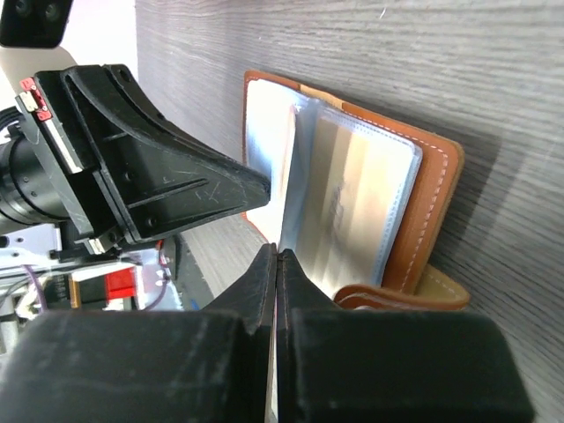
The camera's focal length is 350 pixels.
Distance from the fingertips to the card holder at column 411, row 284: 5.8 cm.
